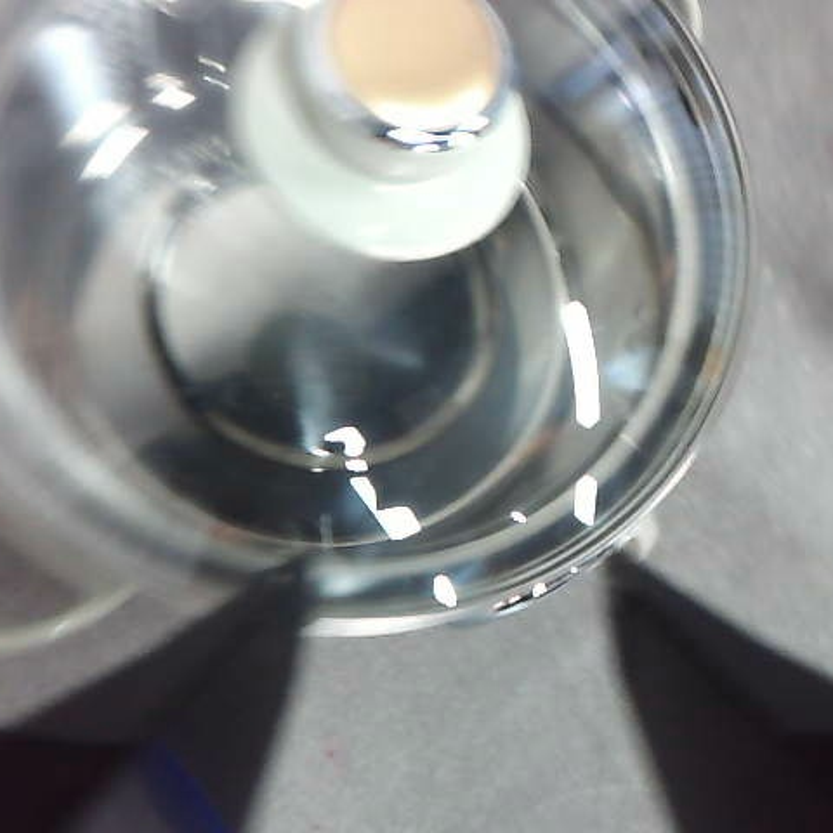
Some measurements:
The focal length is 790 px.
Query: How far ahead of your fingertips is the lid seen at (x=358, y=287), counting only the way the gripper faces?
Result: 0.243 m ahead.
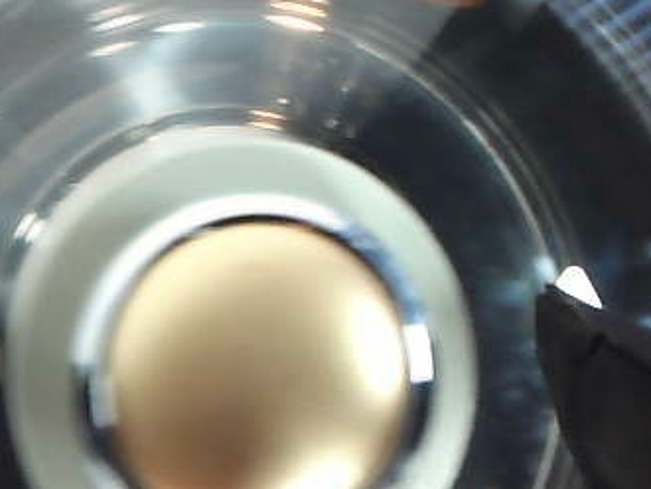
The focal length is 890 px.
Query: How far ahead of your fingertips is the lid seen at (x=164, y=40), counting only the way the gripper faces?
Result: 0.110 m ahead.
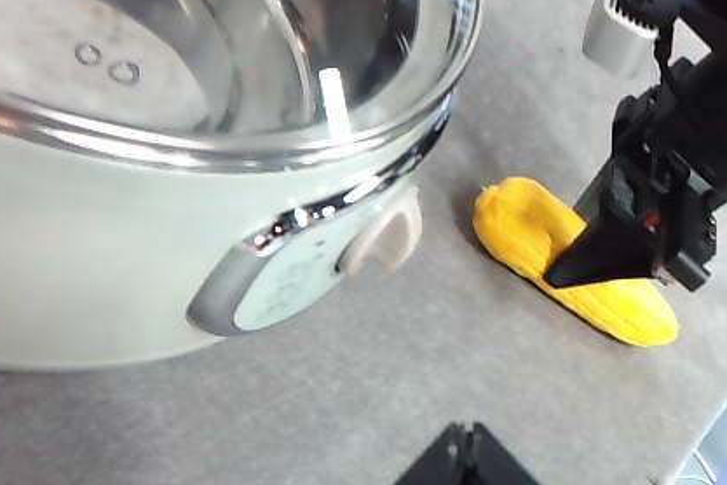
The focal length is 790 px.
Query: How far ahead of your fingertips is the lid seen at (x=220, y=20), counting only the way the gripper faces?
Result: 0.271 m ahead.
